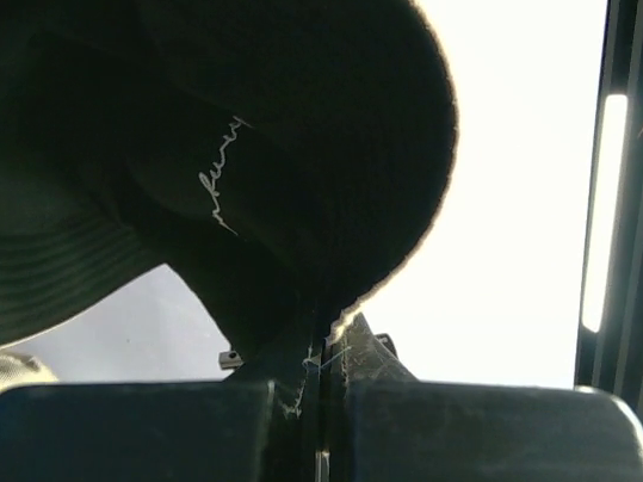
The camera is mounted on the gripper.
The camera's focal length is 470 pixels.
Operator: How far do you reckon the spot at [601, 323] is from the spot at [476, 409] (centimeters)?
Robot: 289.8 centimeters
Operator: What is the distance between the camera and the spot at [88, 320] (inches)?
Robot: 26.3 inches
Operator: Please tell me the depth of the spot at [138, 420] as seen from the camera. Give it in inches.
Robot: 1.3 inches
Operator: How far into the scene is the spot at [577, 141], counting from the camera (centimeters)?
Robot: 74.4 centimeters
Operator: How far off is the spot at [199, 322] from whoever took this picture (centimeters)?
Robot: 70.4 centimeters
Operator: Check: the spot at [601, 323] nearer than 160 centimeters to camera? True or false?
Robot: false
